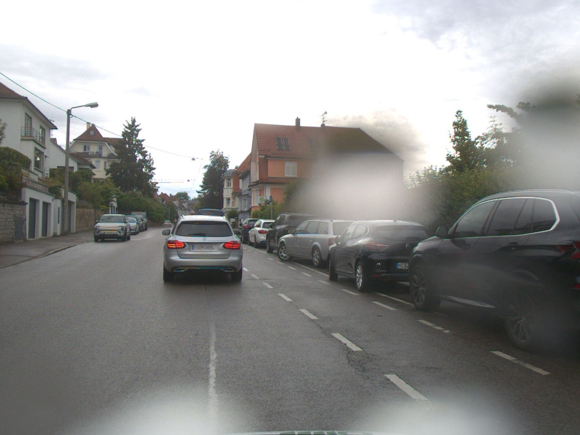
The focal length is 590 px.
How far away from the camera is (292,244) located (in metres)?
20.0

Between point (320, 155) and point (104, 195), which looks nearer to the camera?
point (104, 195)

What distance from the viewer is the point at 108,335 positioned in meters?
7.02

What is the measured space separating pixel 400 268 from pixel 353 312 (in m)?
3.13

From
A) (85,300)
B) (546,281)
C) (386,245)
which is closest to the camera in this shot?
(546,281)

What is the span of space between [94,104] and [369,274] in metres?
33.4

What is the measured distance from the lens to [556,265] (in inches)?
243

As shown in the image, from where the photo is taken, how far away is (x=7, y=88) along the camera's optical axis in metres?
52.9

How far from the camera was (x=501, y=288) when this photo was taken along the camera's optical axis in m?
7.23

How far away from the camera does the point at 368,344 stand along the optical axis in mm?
6547

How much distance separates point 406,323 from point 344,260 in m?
6.07

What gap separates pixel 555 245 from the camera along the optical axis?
20.5 feet

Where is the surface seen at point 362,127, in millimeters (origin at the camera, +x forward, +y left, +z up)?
(77068, -9602, 11371)

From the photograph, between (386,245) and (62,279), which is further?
(62,279)

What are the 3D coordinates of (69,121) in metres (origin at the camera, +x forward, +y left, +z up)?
(39.73, 14.91, 6.17)

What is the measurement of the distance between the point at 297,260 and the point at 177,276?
267 inches

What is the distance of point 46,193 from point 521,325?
3260 centimetres

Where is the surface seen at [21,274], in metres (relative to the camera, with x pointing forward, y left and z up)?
(14.44, 6.59, -1.33)

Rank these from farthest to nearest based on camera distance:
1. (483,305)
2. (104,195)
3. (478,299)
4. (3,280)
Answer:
(104,195) → (3,280) → (483,305) → (478,299)

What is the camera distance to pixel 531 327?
663 cm

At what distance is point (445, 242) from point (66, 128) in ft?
118

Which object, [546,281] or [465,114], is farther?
[465,114]

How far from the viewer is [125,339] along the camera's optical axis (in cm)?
687
